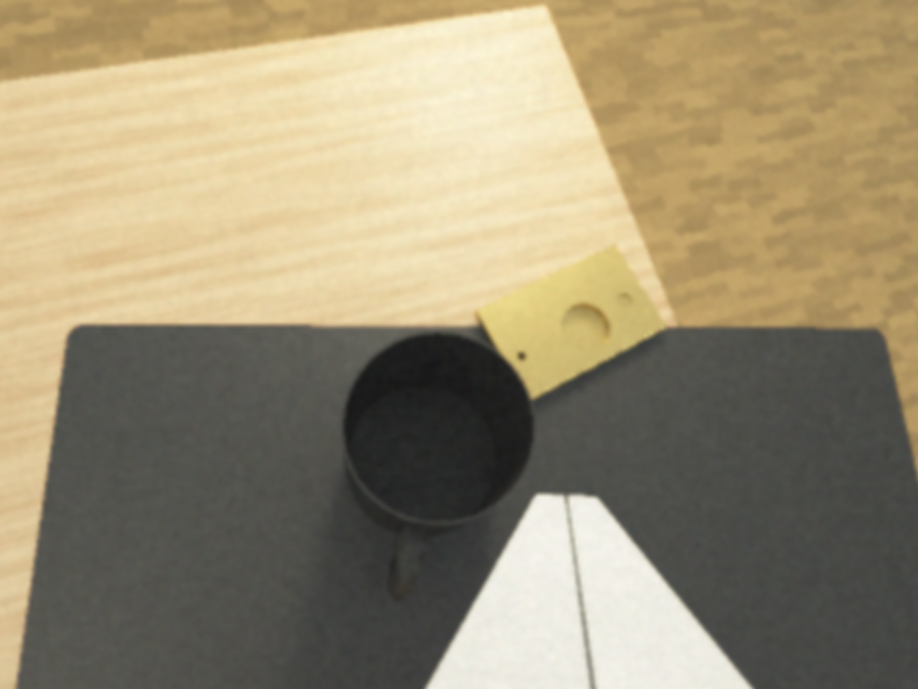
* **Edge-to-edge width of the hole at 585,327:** 3 centimeters
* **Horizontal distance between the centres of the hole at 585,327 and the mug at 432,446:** 12 centimeters
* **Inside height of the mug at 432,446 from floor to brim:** 9 centimeters
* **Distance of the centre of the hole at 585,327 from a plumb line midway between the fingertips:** 15 centimeters
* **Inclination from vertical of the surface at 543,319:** 90°
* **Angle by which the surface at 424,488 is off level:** 0°
